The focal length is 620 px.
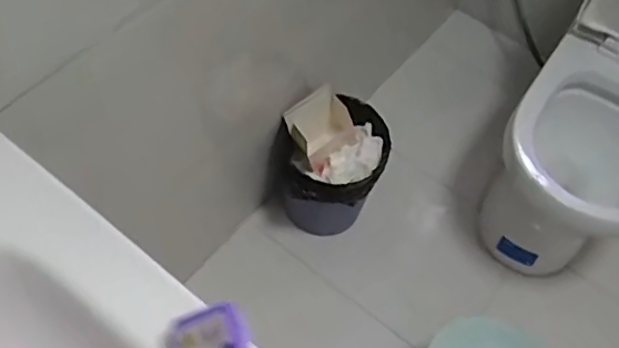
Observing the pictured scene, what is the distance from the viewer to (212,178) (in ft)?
5.051

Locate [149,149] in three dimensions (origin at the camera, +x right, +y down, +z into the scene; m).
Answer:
(-0.398, -0.062, 1.537)

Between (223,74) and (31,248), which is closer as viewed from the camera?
(31,248)

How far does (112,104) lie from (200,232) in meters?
0.381

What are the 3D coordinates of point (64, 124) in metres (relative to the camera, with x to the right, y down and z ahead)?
(-0.595, -0.120, 1.505)

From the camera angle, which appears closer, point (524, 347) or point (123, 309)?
point (123, 309)

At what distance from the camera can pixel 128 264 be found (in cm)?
49.9

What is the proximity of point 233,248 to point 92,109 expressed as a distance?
48.8 centimetres

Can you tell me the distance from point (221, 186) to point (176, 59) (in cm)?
32.8

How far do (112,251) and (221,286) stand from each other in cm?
90.8

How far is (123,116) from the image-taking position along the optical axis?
1522 millimetres

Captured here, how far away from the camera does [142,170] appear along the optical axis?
60.84 inches

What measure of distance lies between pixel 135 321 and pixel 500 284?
1381 mm

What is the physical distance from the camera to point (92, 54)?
1.480 m

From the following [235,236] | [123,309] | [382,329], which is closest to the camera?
[123,309]

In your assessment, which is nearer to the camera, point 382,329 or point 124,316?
point 124,316

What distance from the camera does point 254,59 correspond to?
1.445 meters

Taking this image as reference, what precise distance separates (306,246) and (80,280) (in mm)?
1096

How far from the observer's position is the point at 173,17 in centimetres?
146.7

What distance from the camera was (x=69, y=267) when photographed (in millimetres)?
501

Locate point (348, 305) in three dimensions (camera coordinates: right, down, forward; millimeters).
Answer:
(89, 298, 1401)

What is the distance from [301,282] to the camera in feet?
4.536

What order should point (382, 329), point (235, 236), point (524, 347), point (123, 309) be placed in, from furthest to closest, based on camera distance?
point (235, 236), point (382, 329), point (524, 347), point (123, 309)
